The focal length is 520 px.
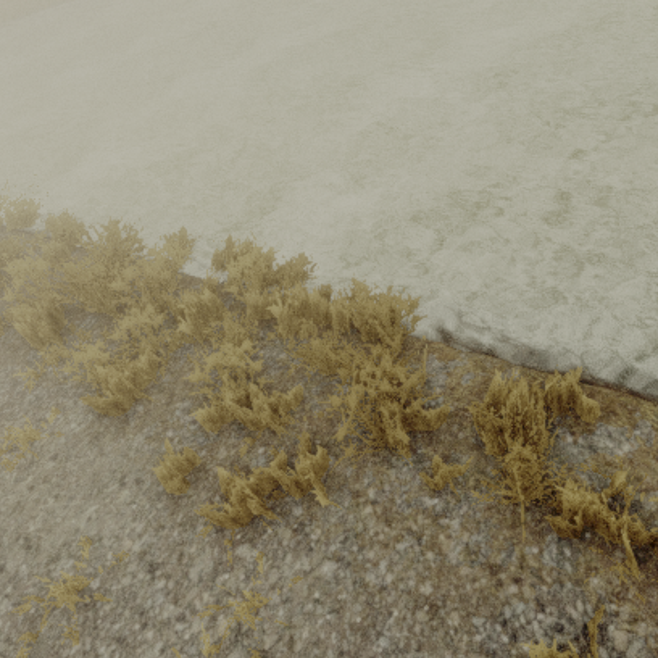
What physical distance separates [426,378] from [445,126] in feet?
16.3

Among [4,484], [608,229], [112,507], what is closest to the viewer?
[112,507]

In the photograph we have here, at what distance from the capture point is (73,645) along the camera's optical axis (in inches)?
143

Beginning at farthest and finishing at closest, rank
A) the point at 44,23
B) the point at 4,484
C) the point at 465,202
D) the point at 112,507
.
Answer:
the point at 44,23
the point at 465,202
the point at 4,484
the point at 112,507

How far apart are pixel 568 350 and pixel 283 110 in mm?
7471

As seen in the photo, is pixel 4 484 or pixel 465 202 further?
pixel 465 202

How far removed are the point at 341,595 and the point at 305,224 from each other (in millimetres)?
4640

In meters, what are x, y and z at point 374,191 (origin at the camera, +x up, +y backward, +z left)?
(1.93, -6.92, -0.65)

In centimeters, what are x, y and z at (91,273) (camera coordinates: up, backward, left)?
(60, -546, 231)

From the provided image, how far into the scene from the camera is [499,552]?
314 centimetres

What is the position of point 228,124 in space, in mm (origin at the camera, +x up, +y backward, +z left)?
(3948, -9803, 1889)

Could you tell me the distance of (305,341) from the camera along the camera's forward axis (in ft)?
15.8

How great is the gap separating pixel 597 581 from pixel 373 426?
1.58 m

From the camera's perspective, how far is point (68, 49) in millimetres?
16879

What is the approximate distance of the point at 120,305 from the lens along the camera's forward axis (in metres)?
5.96

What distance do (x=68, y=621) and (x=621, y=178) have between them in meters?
6.49

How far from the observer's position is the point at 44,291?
6.17 m

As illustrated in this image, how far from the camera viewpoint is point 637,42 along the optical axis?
24.4 ft

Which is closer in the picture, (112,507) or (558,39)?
(112,507)

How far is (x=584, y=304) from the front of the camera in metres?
4.59

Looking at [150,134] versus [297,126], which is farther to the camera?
[150,134]

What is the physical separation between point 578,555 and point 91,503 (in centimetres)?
347

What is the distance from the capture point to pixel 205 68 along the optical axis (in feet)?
40.6
